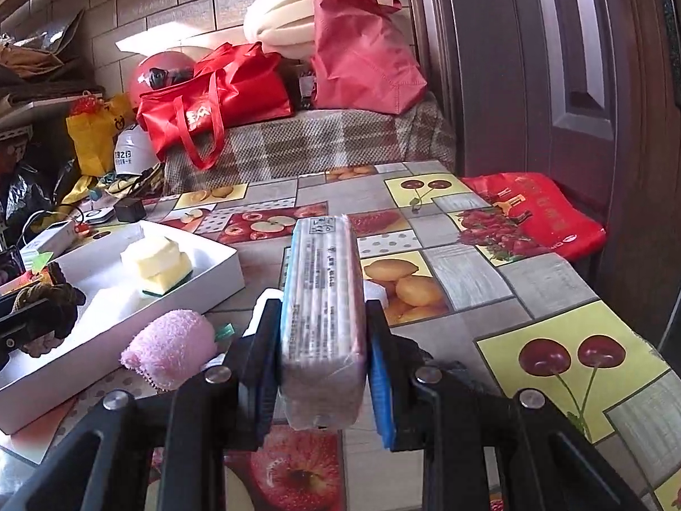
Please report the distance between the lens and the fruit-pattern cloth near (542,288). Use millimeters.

The depth is 262 mm.

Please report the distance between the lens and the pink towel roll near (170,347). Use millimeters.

The depth is 217 mm.

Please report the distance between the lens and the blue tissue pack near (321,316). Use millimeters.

The depth is 104 mm.

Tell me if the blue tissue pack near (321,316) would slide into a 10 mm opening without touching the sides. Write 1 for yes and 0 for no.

0

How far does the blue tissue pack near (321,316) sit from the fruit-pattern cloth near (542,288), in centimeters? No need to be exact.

It comes to 25 cm.

